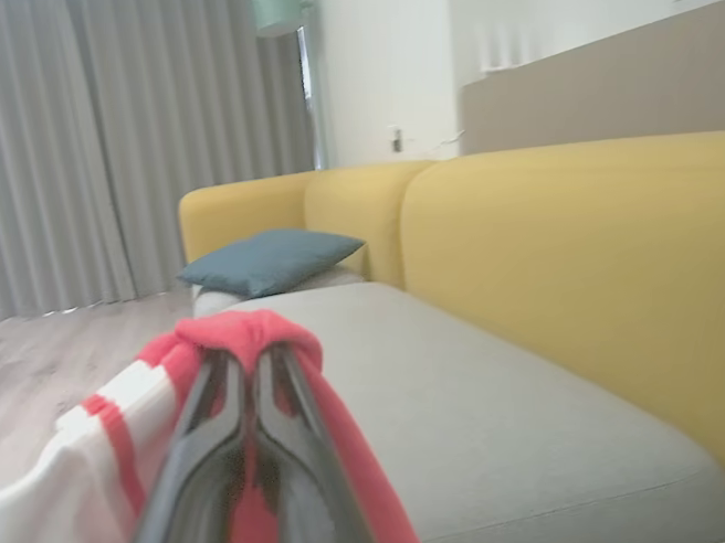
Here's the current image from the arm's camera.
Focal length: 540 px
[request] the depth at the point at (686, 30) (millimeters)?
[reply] 1095mm.
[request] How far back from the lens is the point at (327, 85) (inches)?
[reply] 125.7in.
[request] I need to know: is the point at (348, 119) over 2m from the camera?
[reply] Yes.
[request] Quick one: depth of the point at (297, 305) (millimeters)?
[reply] 1393mm.
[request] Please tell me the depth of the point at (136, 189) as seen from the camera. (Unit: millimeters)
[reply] 3360mm.
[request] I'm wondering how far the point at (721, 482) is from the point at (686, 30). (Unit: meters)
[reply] 0.806m.
